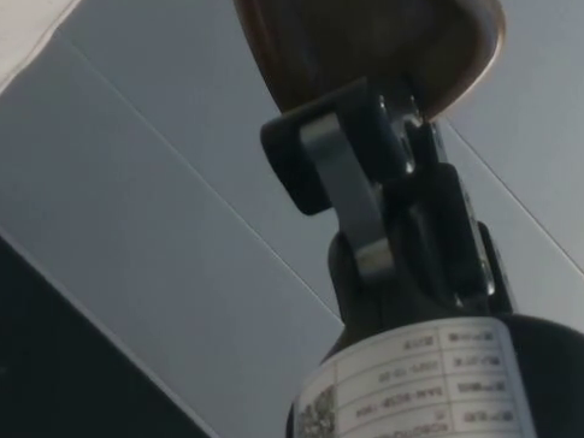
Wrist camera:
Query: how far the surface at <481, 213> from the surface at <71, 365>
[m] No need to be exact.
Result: The 3D distance between the surface at <481, 213> and the surface at <71, 365> comes to 0.9 m.
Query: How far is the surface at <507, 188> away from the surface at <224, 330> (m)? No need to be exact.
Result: The surface at <507, 188> and the surface at <224, 330> sit about 0.6 m from each other.
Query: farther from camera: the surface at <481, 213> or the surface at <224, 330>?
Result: Of the two, the surface at <481, 213> and the surface at <224, 330>, the farther is the surface at <224, 330>.
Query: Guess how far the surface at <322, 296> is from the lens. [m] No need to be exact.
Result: The distance between the camera and the surface at <322, 296> comes out to 1.4 m.
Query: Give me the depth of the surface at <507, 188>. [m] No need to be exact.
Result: The surface at <507, 188> sits 1.3 m from the camera.
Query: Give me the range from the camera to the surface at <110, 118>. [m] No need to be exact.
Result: The distance between the lens and the surface at <110, 118> is 1.3 m.
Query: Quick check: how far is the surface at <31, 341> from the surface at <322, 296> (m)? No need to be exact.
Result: The vector from the surface at <31, 341> to the surface at <322, 296> has a length of 0.6 m.
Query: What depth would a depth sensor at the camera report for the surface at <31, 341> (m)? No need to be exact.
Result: The depth of the surface at <31, 341> is 1.5 m.
